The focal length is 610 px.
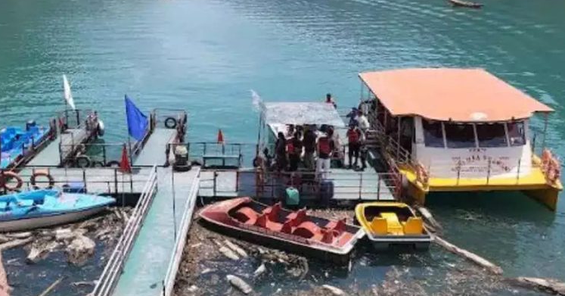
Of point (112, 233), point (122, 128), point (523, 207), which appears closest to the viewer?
point (112, 233)

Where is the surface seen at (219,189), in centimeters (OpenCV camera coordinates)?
(-241, 159, 2331)

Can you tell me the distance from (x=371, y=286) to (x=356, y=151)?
25.8ft

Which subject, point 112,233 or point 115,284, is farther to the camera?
point 112,233

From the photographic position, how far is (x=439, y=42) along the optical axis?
67.9 m

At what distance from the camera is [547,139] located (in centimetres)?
3653

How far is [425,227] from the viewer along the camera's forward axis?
2214 cm

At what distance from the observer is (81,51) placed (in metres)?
62.1

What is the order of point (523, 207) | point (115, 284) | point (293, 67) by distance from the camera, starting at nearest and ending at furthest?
point (115, 284) < point (523, 207) < point (293, 67)

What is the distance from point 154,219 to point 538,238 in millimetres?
13787

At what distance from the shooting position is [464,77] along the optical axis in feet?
89.7

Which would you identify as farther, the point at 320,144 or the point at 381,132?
the point at 381,132

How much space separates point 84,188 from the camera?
2260 centimetres

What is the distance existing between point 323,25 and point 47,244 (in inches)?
2527

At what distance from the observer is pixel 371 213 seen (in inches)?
849

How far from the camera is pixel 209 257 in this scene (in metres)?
19.3

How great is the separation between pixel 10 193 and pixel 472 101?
1799 cm

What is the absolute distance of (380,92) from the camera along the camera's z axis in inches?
1029

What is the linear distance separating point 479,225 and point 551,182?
3.13m

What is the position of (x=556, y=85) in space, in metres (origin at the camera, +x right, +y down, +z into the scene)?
(21.85, -4.97, 50.06)

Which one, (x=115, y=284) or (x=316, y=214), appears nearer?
(x=115, y=284)

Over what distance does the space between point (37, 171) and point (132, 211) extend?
5.31 metres

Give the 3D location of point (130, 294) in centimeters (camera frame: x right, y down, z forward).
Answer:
(-407, 391, 1621)
